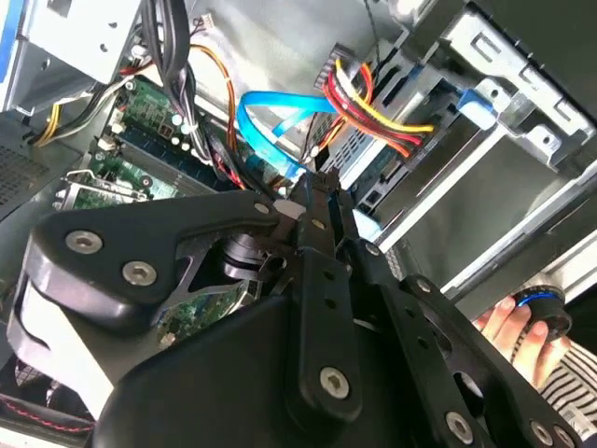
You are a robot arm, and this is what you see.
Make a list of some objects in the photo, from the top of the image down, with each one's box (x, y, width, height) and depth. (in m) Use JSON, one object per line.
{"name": "black cable bundle", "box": [142, 0, 74, 170], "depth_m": 0.218}
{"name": "multicolored power cable", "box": [322, 60, 112, 98], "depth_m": 0.172}
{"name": "green circuit board", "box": [121, 78, 69, 65], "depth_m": 0.302}
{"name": "black cable bundle", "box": [54, 85, 53, 52], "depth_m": 0.302}
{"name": "blue flat cable", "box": [272, 110, 41, 27], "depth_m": 0.258}
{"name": "black cable bundle", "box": [205, 128, 75, 73], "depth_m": 0.263}
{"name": "green circuit board", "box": [73, 151, 108, 58], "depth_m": 0.334}
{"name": "green circuit board", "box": [158, 282, 90, 66], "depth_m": 0.430}

